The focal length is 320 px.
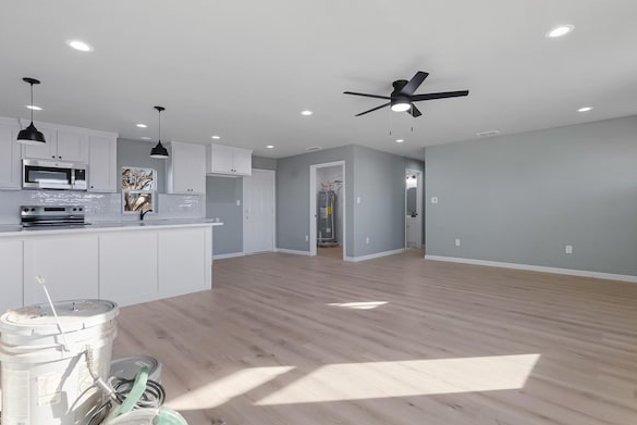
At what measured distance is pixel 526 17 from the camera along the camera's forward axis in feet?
7.44

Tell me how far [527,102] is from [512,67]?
1.34 metres

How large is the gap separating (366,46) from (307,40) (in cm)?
49

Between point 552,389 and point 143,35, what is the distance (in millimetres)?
3850

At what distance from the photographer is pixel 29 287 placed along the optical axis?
10.9 ft

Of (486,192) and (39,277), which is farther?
(486,192)

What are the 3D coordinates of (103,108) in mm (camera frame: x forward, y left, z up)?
(4307, 2839, 1389)

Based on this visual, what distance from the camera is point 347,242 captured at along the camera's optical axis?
22.9 feet

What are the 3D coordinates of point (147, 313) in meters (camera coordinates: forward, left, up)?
(3.64, 1.88, -1.11)

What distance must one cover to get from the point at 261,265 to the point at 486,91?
4838mm

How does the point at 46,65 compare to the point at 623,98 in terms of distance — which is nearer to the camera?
the point at 46,65

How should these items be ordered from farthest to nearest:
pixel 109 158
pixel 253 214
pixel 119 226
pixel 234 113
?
pixel 253 214 > pixel 109 158 > pixel 234 113 > pixel 119 226

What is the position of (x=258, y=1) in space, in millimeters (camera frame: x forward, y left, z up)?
(2123, 396, 1404)

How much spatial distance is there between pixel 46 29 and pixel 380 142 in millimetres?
5425

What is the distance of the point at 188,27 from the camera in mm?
2418

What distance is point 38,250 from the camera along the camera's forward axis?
333cm

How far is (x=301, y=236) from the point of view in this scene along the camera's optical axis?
316 inches

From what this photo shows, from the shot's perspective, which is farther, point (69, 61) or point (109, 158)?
point (109, 158)

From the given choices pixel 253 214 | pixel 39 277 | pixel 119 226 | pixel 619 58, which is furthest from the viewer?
pixel 253 214

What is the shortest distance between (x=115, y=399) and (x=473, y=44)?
316 cm

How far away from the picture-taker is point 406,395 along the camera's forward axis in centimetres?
206

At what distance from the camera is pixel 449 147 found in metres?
6.80

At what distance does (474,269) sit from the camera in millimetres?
5984
